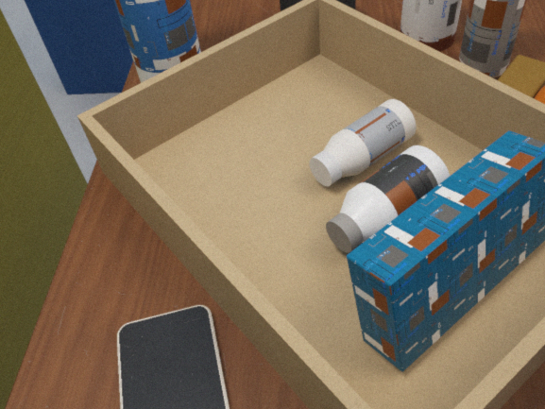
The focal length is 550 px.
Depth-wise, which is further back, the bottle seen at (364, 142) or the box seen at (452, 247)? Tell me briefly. Looks like the bottle.
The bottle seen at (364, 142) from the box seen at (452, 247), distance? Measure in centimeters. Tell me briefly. Around 16.4 cm, point to point.
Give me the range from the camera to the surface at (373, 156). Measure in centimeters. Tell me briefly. The camera is 49.8 cm from the surface at (373, 156).
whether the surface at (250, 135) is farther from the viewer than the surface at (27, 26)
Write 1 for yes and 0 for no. 0
